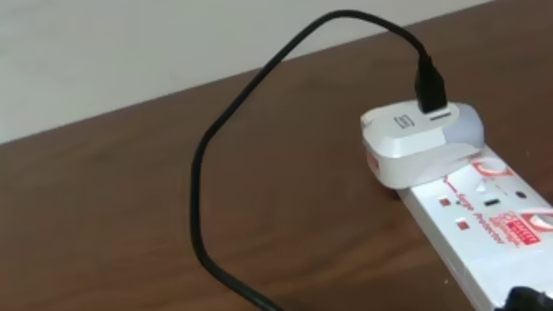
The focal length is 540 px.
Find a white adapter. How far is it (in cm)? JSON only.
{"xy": [507, 244], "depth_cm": 26.6}
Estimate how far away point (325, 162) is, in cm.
40.5
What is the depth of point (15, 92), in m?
0.606
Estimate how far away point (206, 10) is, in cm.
57.2
